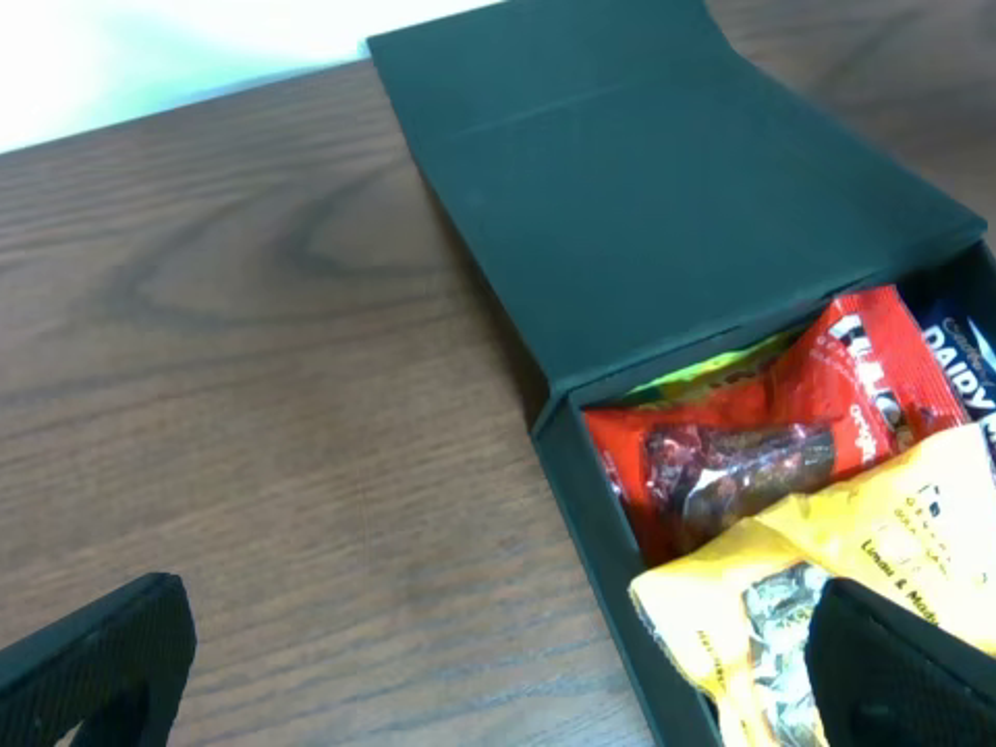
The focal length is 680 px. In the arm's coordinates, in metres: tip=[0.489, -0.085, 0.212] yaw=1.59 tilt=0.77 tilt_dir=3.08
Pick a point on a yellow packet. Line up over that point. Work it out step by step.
Yellow packet: pixel (901, 530)
Where the gripper would land: (453, 597)
Gap right in the image ~ 0.165 m
Gap up in the image ~ 0.025 m
Image right, in the arm's axes = (cos(yaw), sin(yaw)) = (cos(1.59), sin(1.59)) = (-0.019, 1.000)
Image up, in the arm's axes = (-sin(yaw), cos(yaw)) = (-1.000, -0.019)
Move = gap right * image right + gap up * image up = 0.165 * (-0.019, 1.000) + 0.025 * (-1.000, -0.019) = (-0.028, 0.165) m
Goal = tip + move = (0.489, -0.085) + (-0.028, 0.165) = (0.461, 0.080) m
Length of the move = sqrt((-0.028)**2 + 0.165**2) = 0.167 m
Lined up before the move (within 0.02 m)? 0.167 >= 0.02, so no
